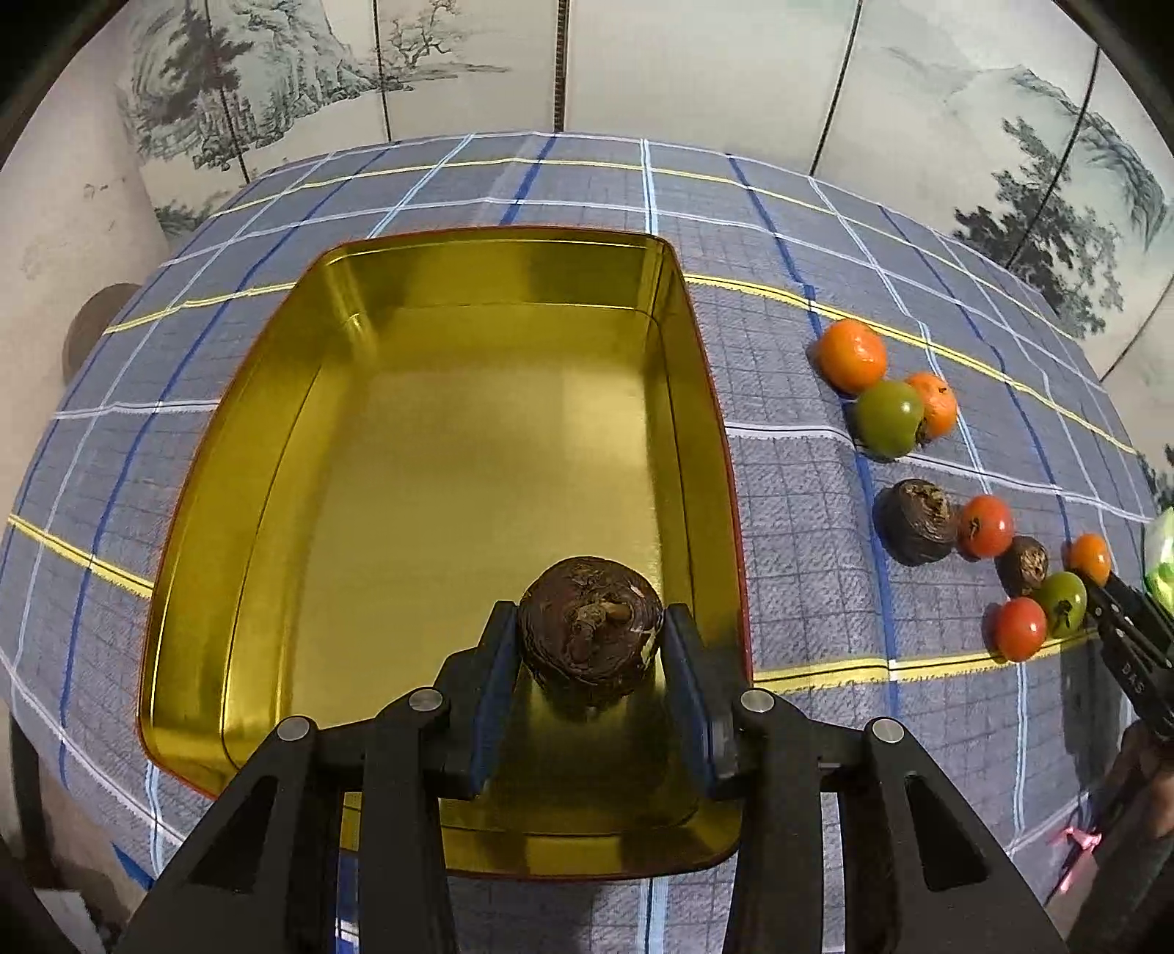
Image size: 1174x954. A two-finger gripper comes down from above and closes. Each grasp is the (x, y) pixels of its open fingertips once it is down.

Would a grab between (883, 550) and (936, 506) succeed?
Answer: Yes

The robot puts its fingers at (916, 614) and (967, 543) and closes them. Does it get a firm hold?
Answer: No

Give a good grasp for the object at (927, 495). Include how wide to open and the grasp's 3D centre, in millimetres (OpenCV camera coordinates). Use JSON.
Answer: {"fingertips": [[854, 458], [958, 601]], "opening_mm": 85, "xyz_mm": [145, 15, 165]}

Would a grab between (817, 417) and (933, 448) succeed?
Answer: Yes

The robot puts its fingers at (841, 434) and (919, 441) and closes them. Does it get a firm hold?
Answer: Yes

